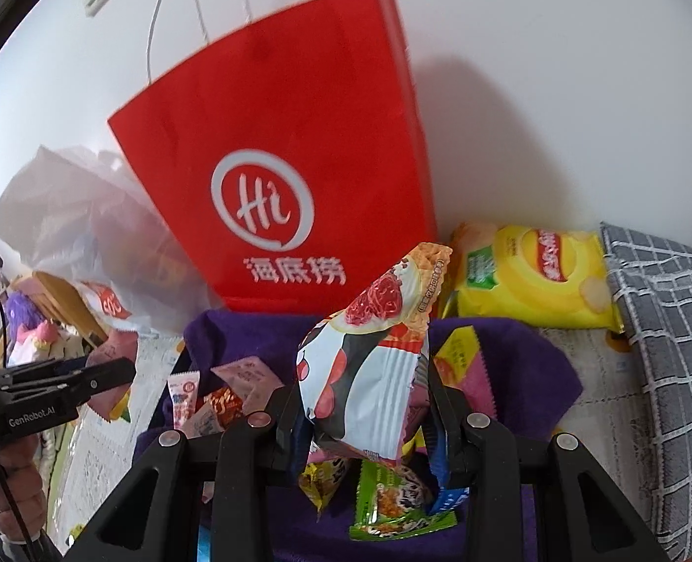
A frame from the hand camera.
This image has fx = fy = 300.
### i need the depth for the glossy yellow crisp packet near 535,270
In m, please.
0.233

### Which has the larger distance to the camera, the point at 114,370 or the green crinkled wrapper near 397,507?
point at 114,370

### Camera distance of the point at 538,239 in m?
0.249

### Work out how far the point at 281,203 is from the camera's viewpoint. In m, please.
0.198

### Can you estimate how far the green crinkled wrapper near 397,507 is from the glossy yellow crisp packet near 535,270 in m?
0.221

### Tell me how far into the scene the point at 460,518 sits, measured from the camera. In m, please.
0.148

